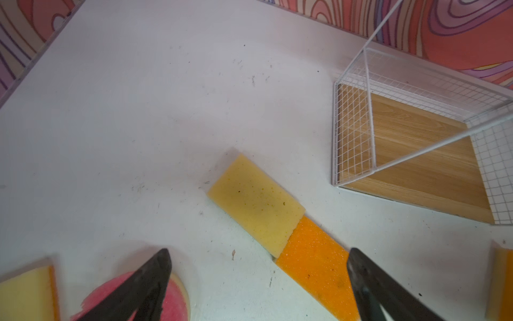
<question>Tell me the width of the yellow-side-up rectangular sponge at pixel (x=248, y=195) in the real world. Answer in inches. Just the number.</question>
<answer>2.7</answer>
